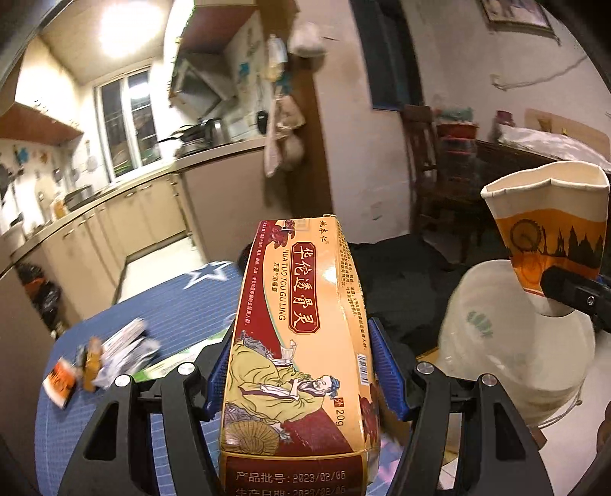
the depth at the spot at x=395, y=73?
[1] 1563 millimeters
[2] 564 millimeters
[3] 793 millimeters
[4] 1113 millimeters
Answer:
[4] 1113 millimeters
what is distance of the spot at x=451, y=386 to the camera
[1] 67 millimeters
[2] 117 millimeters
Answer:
[1] 67 millimeters
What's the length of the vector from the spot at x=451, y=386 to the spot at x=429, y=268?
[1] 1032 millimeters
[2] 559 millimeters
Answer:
[1] 1032 millimeters
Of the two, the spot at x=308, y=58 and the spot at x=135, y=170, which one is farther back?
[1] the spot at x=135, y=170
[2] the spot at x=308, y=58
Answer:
[1] the spot at x=135, y=170
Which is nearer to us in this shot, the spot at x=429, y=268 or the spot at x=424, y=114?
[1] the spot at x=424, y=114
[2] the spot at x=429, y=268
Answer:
[2] the spot at x=429, y=268
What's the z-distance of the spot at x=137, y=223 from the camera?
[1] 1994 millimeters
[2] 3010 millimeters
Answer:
[1] 1994 millimeters
